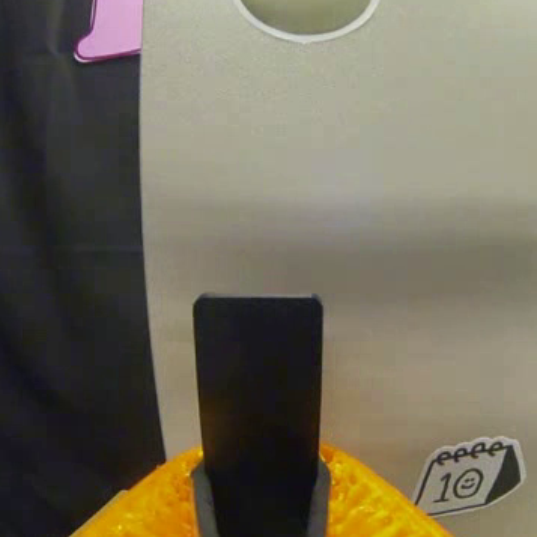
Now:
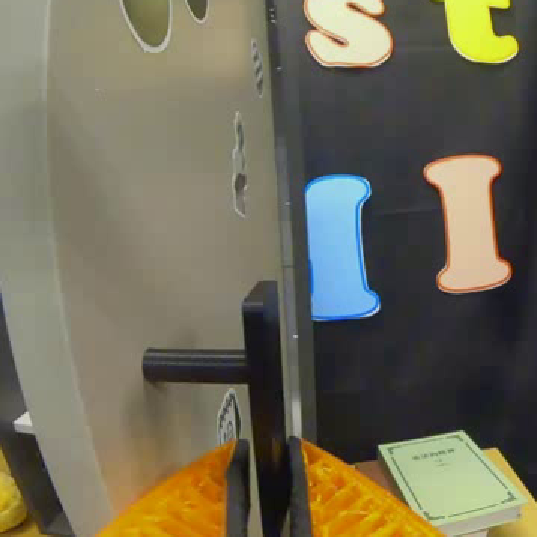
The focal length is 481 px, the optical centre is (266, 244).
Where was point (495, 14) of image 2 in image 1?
moved
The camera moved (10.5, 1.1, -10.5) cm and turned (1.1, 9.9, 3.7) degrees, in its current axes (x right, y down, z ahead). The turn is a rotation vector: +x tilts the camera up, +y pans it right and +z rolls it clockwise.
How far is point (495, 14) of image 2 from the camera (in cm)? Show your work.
In image 1: it moved, so can't triangulate
Depth ≈ 18.6 cm
